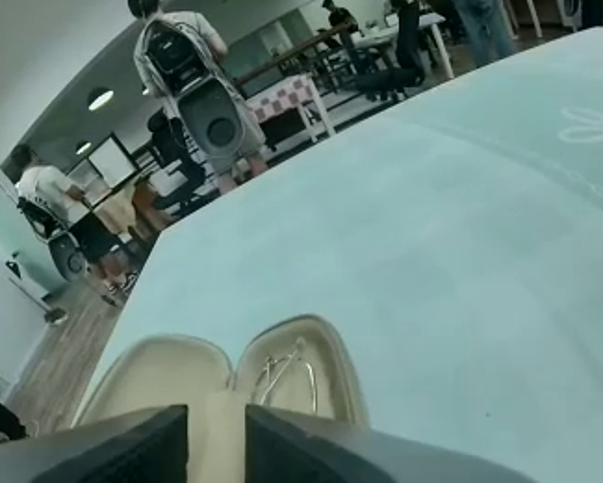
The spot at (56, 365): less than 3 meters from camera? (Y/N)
Y
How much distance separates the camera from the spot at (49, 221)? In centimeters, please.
162
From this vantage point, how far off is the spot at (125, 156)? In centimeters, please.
208
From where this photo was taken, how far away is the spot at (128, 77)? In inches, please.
175
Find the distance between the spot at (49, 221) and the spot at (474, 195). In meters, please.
2.51
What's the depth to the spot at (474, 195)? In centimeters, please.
24
